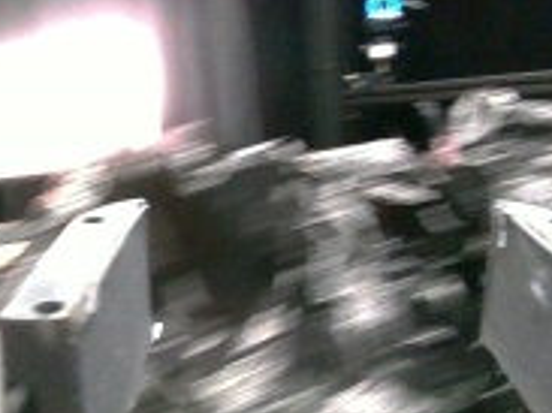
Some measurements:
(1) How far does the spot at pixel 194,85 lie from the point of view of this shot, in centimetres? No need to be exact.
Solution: About 214 cm from the camera.
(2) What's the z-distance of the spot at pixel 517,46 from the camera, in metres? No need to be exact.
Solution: Maybe 1.24 m.
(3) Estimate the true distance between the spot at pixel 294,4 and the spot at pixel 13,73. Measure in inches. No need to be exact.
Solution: They're about 30 in apart.
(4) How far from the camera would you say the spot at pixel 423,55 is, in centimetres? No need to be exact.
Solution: Depth: 141 cm.
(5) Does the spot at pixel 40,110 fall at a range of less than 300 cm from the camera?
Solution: yes
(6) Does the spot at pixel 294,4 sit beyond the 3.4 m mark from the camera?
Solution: no
